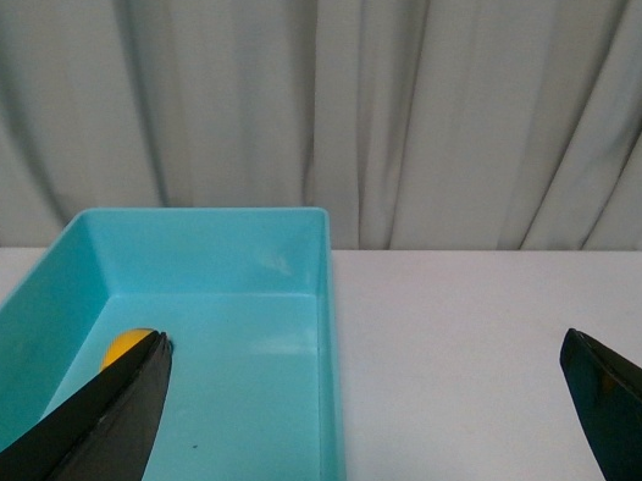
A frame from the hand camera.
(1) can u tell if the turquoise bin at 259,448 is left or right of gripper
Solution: left
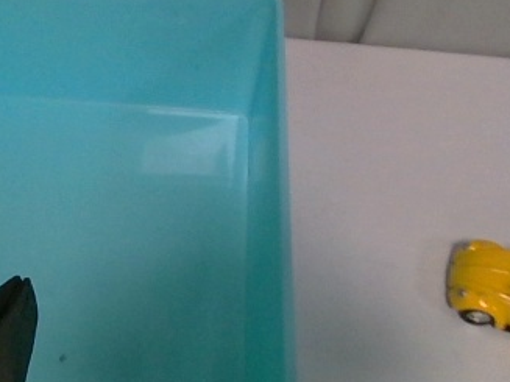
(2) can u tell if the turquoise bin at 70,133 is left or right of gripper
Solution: left
